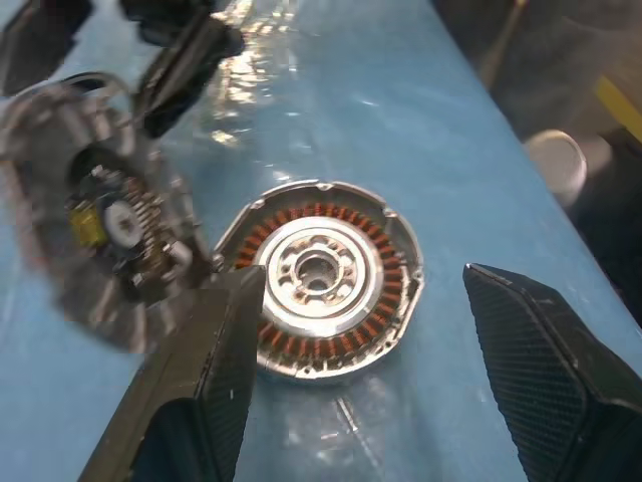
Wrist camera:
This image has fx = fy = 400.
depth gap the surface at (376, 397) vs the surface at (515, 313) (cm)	10.1
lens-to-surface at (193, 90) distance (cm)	17.9
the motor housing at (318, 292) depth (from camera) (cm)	16.8
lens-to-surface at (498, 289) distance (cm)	8.6
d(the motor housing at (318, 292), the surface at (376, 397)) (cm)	5.7
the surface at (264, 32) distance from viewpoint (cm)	31.1
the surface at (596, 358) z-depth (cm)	6.4
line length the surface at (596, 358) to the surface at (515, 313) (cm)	1.6
